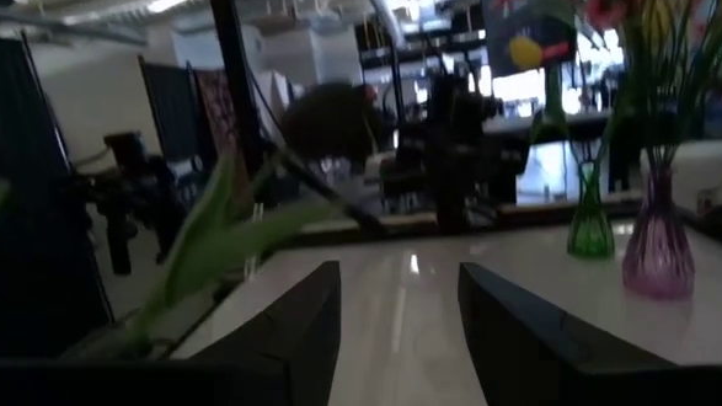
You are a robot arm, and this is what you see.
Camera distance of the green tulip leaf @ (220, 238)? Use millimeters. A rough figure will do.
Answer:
Looks like 167 mm.
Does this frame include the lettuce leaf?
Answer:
no
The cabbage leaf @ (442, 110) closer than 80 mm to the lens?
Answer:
The camera can't see the cabbage leaf from here.
